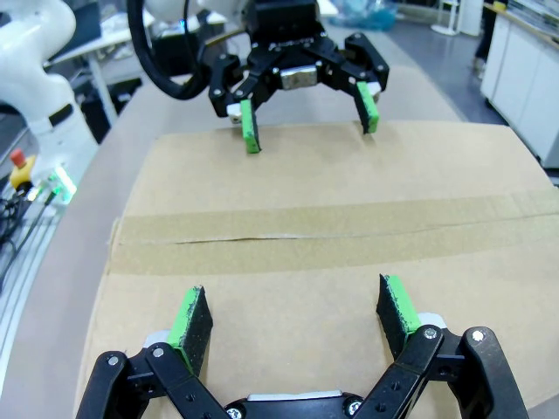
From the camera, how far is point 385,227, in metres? 0.186 metres.
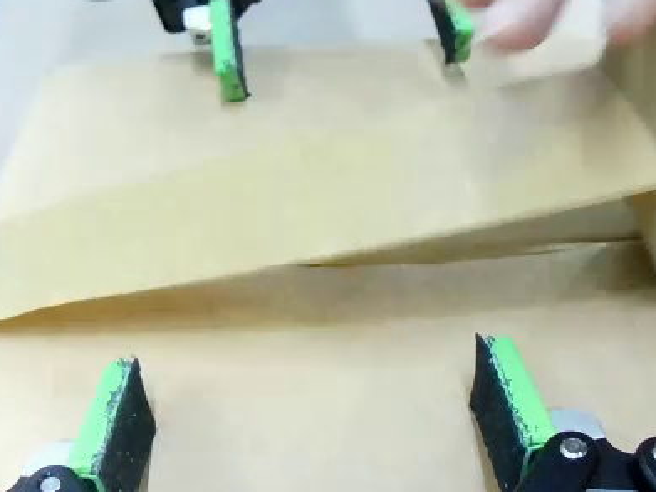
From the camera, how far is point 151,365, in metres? 0.161 metres.
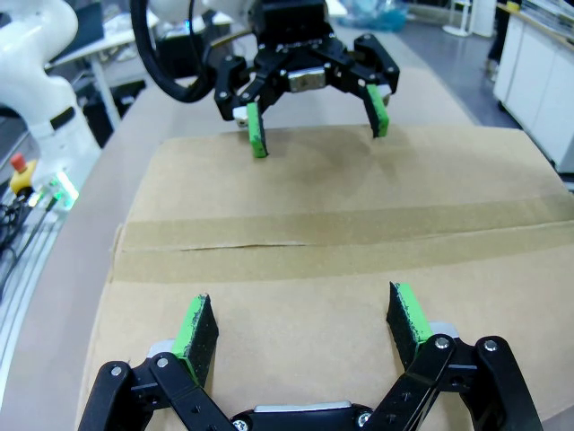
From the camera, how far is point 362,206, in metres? 0.202 metres.
